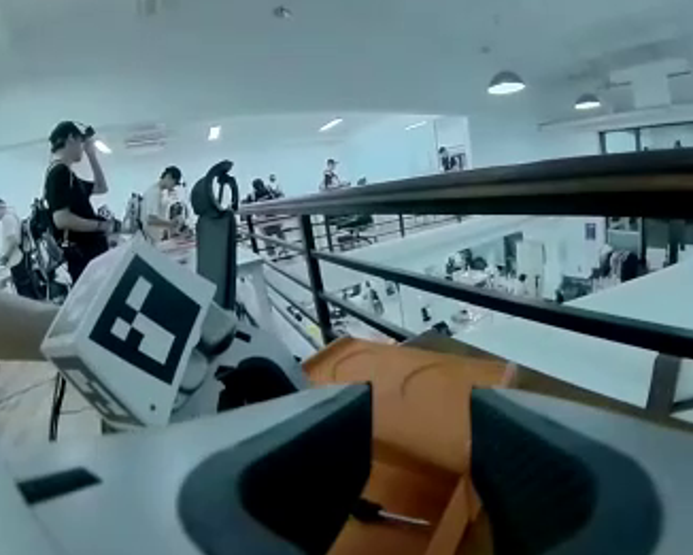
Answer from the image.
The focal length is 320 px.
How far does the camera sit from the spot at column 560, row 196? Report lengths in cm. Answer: around 32.2 cm
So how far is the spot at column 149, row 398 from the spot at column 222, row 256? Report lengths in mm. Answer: around 752 mm
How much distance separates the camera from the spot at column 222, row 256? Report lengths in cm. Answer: around 87.3 cm
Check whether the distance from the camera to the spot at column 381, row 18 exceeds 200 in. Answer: nope
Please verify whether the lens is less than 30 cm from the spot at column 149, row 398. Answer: yep
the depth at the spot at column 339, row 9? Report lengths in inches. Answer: around 102.4 in
